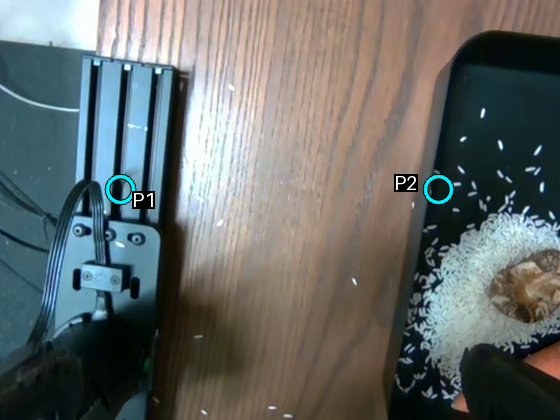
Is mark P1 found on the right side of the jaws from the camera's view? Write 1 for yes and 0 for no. 0
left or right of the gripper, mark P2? Right
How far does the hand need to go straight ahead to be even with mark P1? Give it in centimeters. About 18.0 centimeters
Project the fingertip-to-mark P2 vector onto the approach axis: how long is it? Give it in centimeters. About 19.5 centimeters
